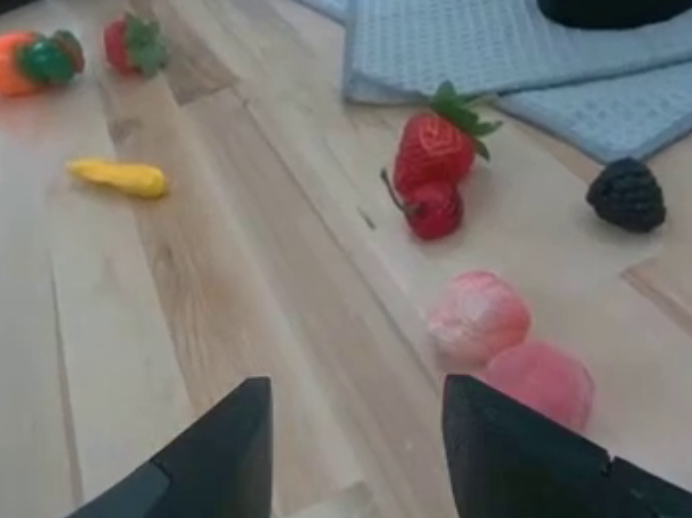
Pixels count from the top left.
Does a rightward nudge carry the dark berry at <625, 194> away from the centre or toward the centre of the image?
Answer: Away from the centre.
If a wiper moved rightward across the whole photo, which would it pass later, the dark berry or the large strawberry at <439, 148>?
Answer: The dark berry.
